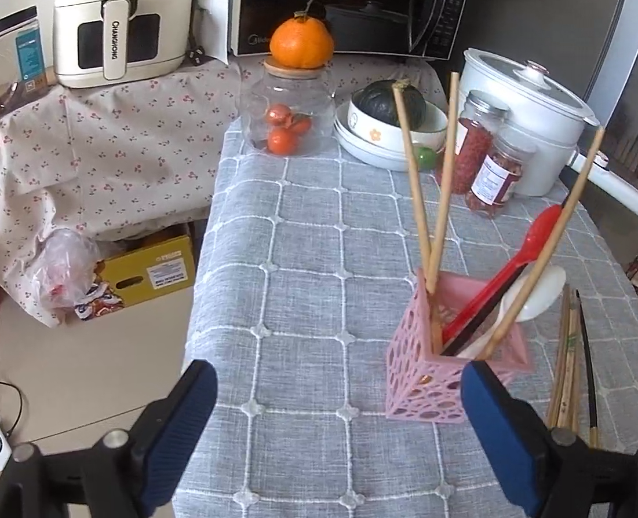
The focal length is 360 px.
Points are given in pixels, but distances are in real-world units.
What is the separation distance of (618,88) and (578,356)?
21.93 inches

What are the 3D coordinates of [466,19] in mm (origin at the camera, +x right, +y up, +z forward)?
(368, 623, 709)

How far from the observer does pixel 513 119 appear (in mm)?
414

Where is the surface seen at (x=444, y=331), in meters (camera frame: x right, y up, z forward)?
(0.092, -0.053, 0.247)

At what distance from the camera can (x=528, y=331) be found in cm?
32.8

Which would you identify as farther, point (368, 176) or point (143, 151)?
point (143, 151)

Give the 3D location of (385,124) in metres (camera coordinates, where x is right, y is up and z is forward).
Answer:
(0.085, 0.177, 0.439)

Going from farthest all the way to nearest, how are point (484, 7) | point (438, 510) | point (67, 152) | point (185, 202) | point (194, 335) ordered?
point (484, 7) > point (185, 202) > point (67, 152) > point (194, 335) > point (438, 510)

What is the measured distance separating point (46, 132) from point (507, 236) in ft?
2.260

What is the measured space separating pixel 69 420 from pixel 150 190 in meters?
0.437

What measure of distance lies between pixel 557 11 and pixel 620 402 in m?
0.751

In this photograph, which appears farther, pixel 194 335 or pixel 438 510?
pixel 194 335

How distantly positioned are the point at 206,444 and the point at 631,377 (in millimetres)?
463

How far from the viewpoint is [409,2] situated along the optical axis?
502 mm

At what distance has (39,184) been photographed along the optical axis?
41.9 cm

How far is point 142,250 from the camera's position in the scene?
1.892ft

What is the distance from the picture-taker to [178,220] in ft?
1.995

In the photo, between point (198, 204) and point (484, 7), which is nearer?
point (198, 204)

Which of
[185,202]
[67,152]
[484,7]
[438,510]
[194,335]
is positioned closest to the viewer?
[438,510]

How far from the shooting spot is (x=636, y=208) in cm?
41.2

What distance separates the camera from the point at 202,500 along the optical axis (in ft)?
0.634

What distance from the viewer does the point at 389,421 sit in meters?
0.253

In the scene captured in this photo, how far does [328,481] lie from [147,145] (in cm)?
54.0
